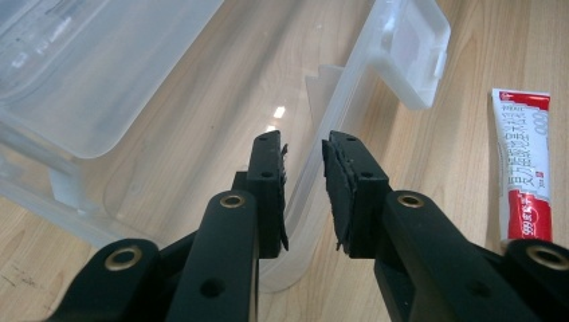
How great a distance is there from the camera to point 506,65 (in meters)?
0.226

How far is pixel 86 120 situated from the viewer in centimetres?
26.5

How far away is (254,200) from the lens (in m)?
0.077

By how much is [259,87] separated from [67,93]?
0.191 metres

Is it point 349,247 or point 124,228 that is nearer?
point 349,247

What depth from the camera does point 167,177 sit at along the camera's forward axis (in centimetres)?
23.0

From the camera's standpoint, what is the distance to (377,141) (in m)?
0.214

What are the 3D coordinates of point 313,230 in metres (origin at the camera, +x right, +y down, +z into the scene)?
(0.019, 0.045, 0.191)

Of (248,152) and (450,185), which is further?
(248,152)

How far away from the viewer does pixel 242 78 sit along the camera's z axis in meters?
0.267

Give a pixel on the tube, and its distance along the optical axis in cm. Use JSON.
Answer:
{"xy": [524, 167], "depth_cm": 17.2}

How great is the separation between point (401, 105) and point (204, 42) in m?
0.206

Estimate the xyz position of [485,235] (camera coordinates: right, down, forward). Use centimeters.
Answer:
(12.0, 4.5, 17.3)

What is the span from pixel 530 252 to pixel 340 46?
0.239m

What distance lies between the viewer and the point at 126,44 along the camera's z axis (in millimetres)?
304

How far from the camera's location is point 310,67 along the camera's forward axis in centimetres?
25.9

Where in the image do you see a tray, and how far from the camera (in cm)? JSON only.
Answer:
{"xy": [101, 69], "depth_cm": 29.3}

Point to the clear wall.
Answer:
[316, 134]

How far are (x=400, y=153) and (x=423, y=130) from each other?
0.026m
